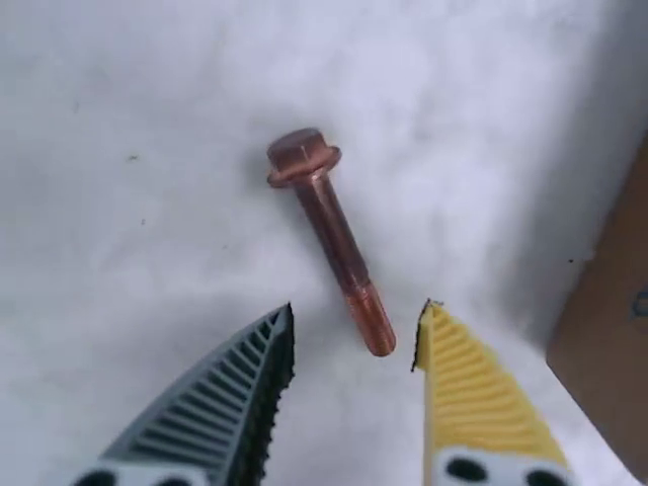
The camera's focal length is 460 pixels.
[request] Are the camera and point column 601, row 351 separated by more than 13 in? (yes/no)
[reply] no
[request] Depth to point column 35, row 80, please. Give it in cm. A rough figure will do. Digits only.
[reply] 12
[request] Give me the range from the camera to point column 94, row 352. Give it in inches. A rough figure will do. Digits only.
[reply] 6
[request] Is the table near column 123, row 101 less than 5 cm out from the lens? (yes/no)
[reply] no
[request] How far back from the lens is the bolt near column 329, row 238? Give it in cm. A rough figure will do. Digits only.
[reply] 13
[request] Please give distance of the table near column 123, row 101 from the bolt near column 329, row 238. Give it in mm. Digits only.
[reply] 66
